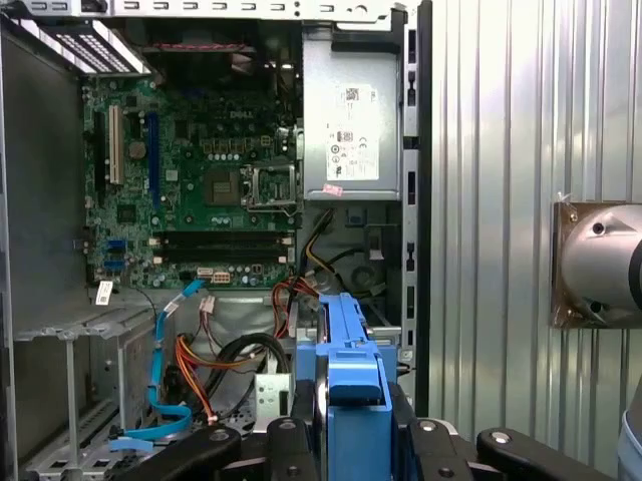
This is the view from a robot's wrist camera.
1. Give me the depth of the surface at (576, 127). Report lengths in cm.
About 49.3 cm from the camera.
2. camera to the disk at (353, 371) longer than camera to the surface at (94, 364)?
no
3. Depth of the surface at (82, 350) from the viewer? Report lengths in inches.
Close to 18.0 in.
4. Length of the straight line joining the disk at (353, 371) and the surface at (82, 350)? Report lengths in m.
The distance is about 0.440 m.
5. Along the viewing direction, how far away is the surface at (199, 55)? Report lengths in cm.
Around 32.9 cm.
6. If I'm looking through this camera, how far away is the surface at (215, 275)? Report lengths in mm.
It's 452 mm away.
